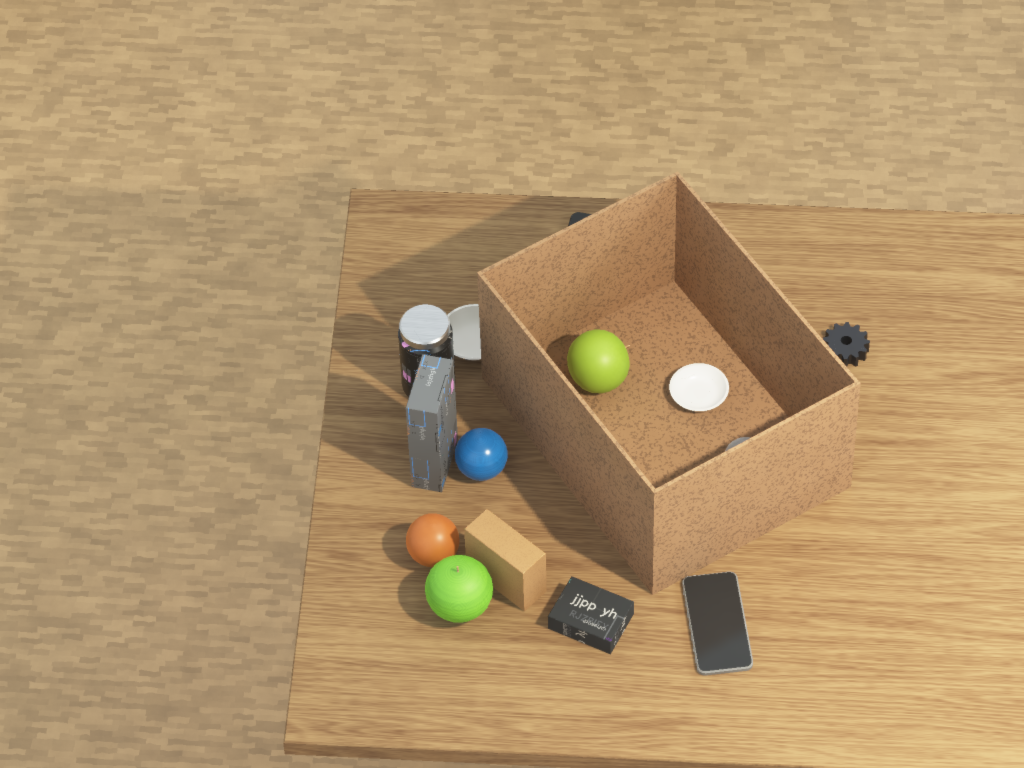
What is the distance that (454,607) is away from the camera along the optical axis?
4455 mm

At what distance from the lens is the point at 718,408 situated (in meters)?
4.689

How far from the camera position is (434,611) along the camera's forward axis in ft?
14.707

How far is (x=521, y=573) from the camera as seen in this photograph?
4.449m

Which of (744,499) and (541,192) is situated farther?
(541,192)

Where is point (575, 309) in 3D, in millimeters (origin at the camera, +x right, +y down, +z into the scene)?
(82, -96, 4730)

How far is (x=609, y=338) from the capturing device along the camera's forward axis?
466.2cm

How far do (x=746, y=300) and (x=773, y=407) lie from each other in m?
0.155

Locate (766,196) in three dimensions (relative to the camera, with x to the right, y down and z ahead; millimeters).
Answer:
(414, -305, 5950)

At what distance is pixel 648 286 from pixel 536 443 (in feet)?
0.933

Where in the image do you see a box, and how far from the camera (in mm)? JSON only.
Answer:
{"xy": [591, 615], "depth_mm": 4474}

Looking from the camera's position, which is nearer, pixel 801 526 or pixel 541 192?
pixel 801 526

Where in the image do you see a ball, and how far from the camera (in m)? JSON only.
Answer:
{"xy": [481, 454], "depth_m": 4.584}

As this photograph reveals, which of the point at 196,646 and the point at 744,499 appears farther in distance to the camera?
the point at 196,646

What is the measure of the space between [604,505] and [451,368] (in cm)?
25.5

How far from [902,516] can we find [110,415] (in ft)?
5.224

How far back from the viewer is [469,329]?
15.660ft

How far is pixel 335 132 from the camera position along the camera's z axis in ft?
19.855

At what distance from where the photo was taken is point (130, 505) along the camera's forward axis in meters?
5.612
